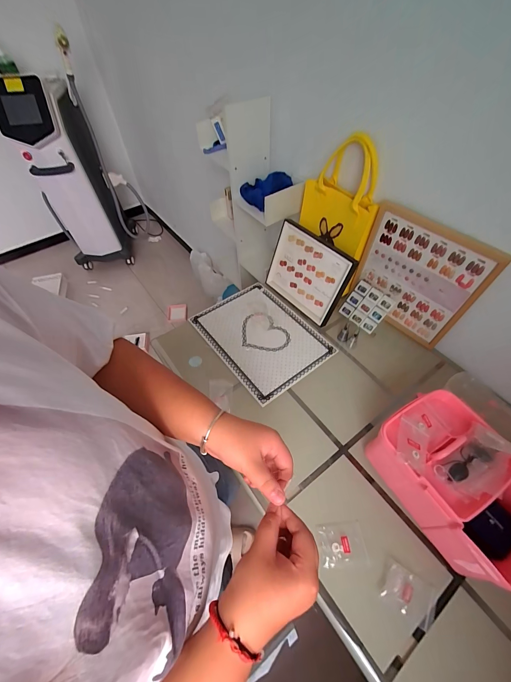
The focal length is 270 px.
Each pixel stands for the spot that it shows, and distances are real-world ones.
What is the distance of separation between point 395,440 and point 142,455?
45.9 cm

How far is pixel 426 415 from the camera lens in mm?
546

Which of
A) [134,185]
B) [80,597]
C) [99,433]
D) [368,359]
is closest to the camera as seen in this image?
[80,597]

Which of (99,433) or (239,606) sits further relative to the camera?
(239,606)

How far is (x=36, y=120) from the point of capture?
4.866 feet

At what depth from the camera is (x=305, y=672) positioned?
33.97 inches

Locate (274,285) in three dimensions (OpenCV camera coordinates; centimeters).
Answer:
(7.1, -18.6, 96.1)

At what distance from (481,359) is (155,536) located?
90.8 centimetres

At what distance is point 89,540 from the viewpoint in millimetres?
169

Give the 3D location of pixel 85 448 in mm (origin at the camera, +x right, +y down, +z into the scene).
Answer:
(-124, 80, 195)

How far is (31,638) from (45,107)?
2.26 metres

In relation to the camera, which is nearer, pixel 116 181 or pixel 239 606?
pixel 239 606

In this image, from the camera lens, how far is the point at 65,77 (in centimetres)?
161.8

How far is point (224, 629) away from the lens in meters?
0.23

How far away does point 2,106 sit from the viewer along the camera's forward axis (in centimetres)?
145.1

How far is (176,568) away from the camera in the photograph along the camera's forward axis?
0.26 metres

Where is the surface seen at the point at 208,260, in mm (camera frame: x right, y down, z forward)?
(-304, -511, 1809)

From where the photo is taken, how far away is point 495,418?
2.209ft

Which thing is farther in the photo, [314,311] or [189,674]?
[314,311]

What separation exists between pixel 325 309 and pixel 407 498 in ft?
1.69

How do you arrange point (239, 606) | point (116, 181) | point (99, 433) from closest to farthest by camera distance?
point (99, 433), point (239, 606), point (116, 181)

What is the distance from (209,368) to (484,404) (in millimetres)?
761

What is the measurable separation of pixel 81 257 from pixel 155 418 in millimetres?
2122
